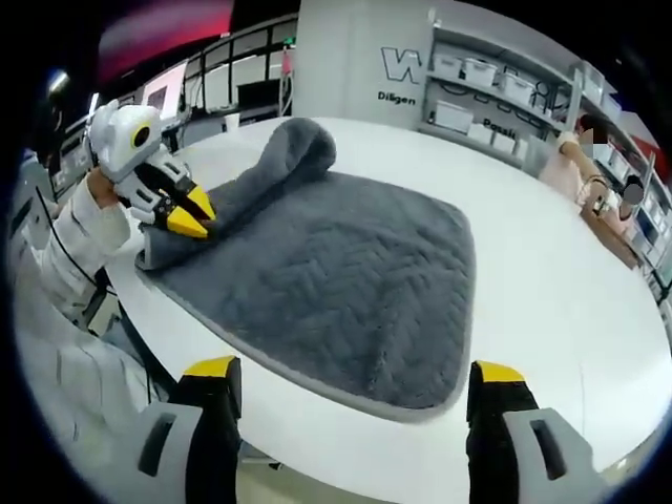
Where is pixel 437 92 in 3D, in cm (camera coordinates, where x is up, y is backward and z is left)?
(194.0, -187.4, -103.2)

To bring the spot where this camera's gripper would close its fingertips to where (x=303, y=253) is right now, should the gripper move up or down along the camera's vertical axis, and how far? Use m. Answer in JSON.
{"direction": "up", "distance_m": 0.062}

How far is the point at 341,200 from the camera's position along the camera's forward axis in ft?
1.026

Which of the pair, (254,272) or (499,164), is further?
(499,164)

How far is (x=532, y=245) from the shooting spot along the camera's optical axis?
289 millimetres

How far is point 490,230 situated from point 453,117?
7.128ft

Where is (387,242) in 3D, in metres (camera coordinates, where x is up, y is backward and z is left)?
(0.020, -0.246, -0.045)

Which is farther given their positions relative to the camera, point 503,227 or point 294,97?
point 294,97

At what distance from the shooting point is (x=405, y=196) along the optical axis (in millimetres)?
337

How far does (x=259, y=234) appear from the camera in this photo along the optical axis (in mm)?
242

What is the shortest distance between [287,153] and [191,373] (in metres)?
0.265

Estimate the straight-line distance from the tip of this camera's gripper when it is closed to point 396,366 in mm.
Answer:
32

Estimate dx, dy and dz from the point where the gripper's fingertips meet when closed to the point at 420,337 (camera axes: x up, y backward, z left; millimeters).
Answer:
(-5, -31, -45)

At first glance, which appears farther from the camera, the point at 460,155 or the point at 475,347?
the point at 460,155

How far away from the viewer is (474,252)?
24.8 cm

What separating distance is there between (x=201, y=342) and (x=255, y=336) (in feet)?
0.167

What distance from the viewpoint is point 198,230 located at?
19.0 cm

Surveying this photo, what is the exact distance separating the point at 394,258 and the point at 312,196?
0.163m

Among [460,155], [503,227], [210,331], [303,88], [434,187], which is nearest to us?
[210,331]

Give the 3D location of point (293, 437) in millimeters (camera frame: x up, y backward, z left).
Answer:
(-112, -104, 34)

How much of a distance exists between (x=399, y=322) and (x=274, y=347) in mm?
97

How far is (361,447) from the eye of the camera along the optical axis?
102 millimetres

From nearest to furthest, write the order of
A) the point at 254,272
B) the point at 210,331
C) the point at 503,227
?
the point at 210,331 → the point at 254,272 → the point at 503,227

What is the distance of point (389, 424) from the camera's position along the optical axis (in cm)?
11.5

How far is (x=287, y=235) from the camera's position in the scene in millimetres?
243

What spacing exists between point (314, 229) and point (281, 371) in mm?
165

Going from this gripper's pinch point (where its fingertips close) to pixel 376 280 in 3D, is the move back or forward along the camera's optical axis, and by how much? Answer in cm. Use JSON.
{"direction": "forward", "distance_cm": 7.4}
